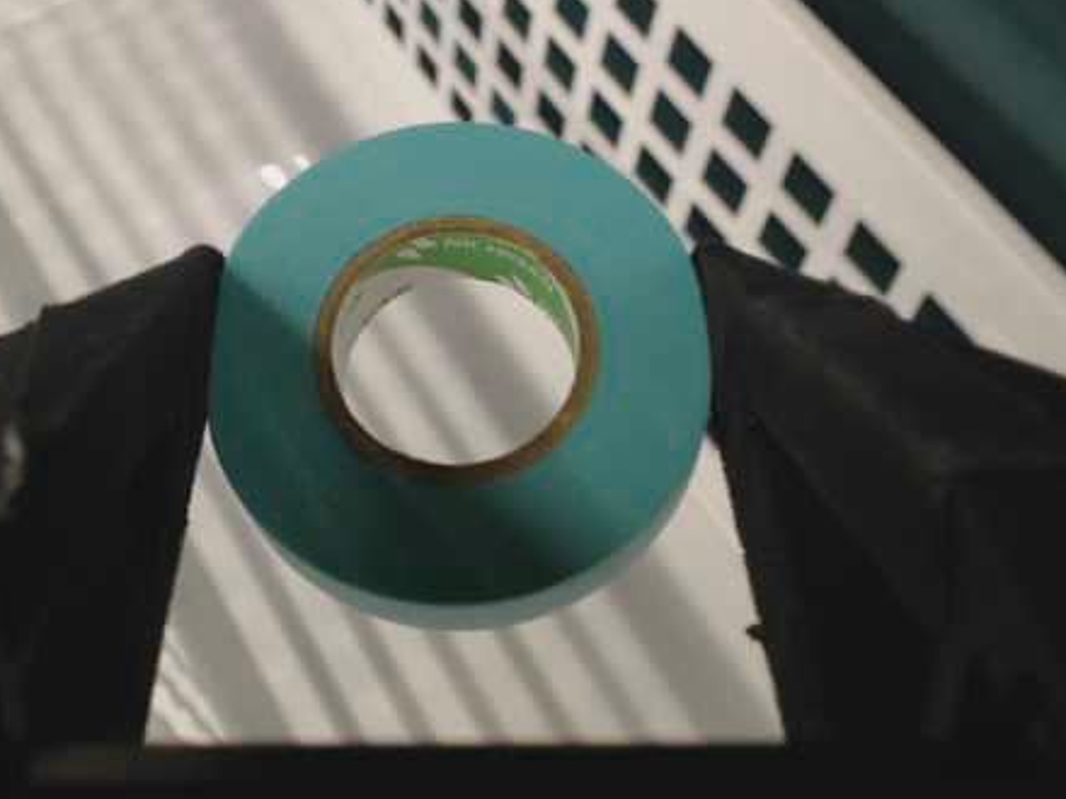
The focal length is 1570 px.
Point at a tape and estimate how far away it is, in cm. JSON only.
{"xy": [493, 543], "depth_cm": 12.9}
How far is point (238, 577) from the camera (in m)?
0.319
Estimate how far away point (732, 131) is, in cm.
26.7
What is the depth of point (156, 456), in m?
0.130
